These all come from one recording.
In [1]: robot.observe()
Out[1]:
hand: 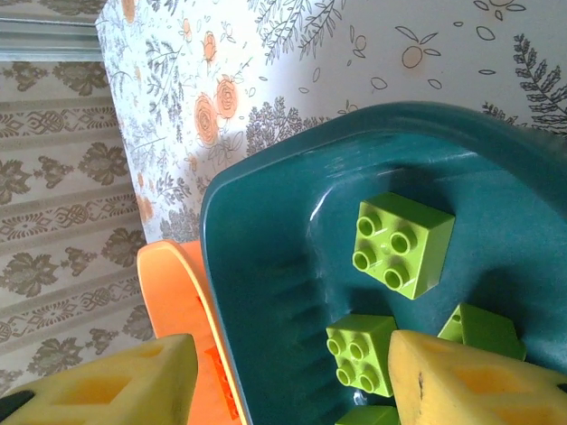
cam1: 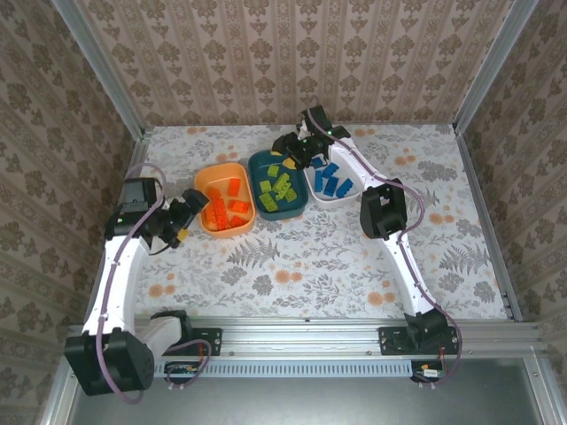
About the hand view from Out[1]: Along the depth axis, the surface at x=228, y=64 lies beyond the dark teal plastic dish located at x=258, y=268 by four centimetres.
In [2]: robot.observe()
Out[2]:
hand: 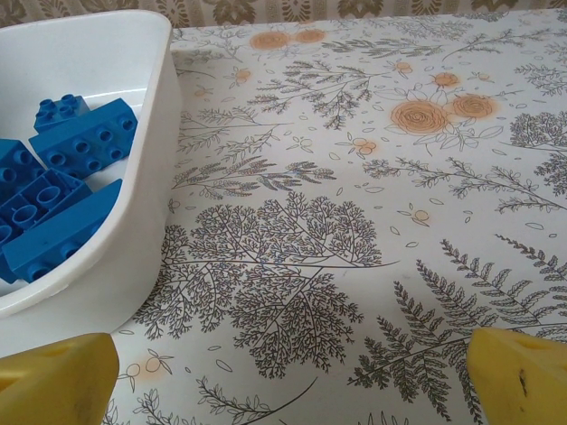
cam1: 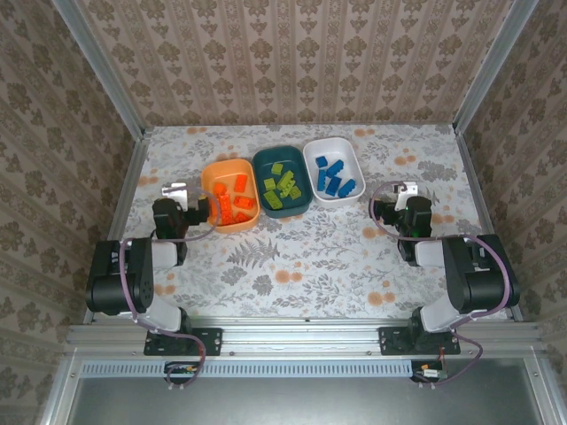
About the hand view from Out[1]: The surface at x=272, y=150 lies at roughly eleven centimetres from the camera.
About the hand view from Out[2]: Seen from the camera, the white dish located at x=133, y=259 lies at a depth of sixteen centimetres.
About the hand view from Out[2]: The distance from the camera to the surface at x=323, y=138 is twenty-five centimetres.
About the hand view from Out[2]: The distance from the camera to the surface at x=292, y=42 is thirty-five centimetres.
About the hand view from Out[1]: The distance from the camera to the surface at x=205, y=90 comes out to twenty-seven centimetres.
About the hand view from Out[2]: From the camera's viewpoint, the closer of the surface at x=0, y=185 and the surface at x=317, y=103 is the surface at x=0, y=185.
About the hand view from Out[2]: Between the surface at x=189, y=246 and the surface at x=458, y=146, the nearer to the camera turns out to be the surface at x=189, y=246.
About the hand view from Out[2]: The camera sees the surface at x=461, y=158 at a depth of twenty-two centimetres.
